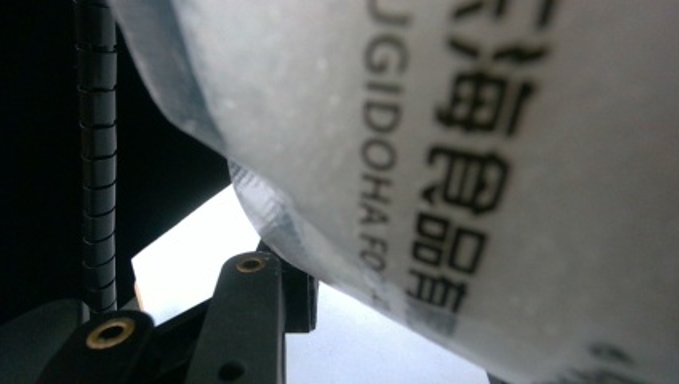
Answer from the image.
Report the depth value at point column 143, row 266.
15.2 inches
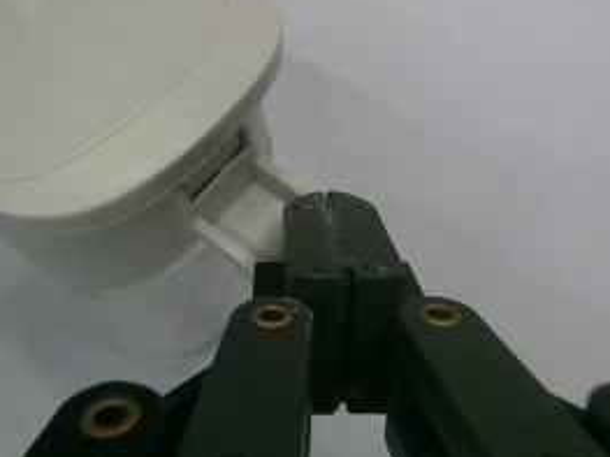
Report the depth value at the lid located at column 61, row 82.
3.8 inches
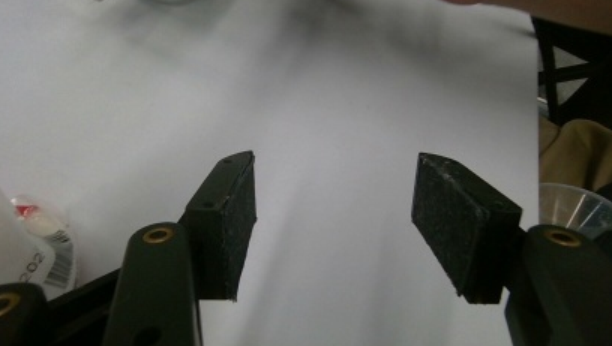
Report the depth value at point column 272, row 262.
6.9 inches
